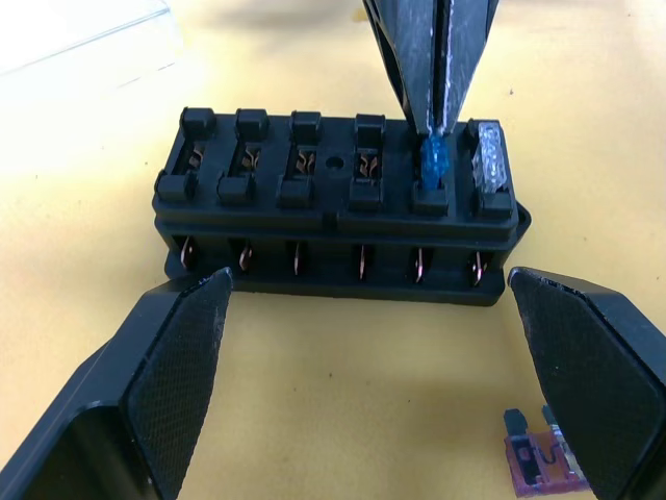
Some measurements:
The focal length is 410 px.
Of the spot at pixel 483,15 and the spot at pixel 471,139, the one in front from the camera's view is the spot at pixel 483,15.
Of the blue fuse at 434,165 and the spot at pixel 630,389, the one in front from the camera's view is the spot at pixel 630,389.
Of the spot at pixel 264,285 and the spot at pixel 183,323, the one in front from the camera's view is the spot at pixel 183,323.
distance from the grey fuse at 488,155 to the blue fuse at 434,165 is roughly 14 mm
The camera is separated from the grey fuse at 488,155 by 99 mm.
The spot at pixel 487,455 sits 95 mm from the camera.
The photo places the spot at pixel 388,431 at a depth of 99 mm.
